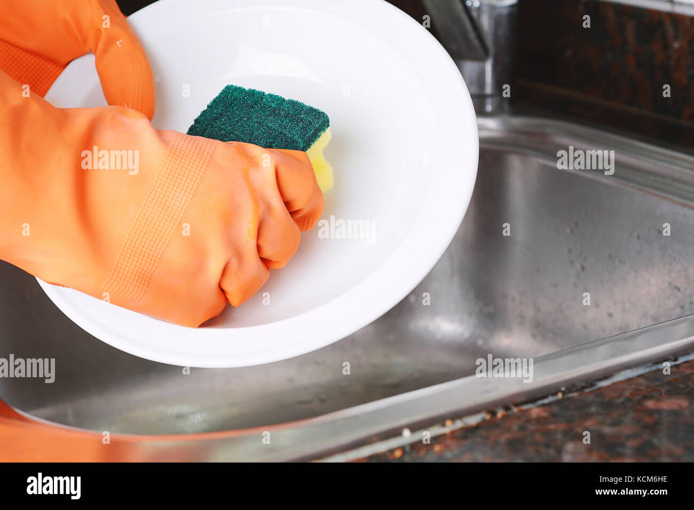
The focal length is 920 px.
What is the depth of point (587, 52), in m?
0.637
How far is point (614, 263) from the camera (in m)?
0.588
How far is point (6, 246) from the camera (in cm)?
40.0
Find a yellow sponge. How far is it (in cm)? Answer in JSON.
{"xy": [321, 161], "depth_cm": 48.9}
